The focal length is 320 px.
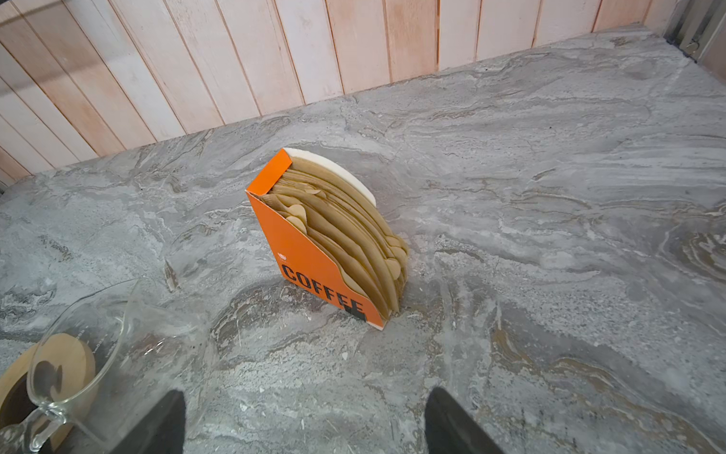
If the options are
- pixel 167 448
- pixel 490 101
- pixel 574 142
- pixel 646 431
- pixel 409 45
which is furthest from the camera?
pixel 409 45

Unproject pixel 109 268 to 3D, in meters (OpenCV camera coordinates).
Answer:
(-0.338, 0.053, 0.375)

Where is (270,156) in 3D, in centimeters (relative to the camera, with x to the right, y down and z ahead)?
(-13.8, -9.6, 45.2)

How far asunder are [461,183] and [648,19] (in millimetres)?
335

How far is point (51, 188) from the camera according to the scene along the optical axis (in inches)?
20.50

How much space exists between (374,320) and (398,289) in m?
0.032

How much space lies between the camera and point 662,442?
0.226 meters

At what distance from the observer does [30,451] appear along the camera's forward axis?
0.598 feet

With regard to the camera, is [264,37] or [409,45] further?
[409,45]

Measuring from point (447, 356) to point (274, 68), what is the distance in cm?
42.7

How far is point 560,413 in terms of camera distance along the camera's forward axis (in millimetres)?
238

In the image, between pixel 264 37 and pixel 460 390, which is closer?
pixel 460 390

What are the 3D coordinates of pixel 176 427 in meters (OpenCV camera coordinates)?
(-0.044, 0.045, 0.070)

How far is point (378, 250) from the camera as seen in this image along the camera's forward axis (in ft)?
0.872

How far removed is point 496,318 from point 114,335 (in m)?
0.385

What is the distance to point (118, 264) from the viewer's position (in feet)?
1.239

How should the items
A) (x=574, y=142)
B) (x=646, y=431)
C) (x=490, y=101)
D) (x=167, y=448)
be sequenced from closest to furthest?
(x=167, y=448), (x=646, y=431), (x=574, y=142), (x=490, y=101)

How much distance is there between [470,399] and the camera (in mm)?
248

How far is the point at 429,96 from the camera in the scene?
46.4 cm

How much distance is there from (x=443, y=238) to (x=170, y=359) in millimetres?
291

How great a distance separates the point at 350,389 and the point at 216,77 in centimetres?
45.8

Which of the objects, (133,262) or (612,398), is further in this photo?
(133,262)

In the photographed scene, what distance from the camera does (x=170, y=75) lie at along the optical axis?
46.0 cm
